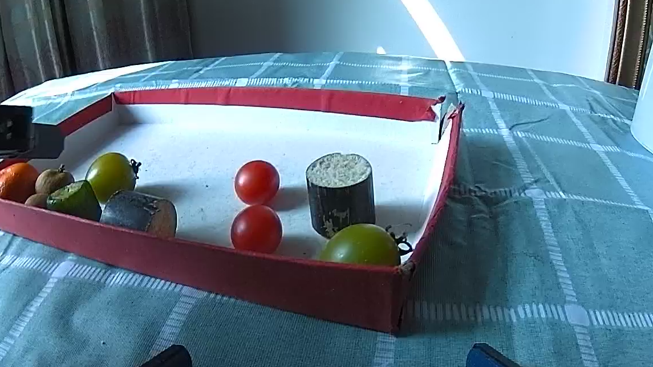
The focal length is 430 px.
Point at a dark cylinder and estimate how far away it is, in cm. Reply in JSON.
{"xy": [340, 195], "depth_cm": 20.1}
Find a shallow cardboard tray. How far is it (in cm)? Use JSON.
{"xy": [243, 275], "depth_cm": 17.1}
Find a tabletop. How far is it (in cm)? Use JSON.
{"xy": [591, 278], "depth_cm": 18.9}
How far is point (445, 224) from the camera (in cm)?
22.8
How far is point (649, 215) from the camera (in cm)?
23.0
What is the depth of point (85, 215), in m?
0.218
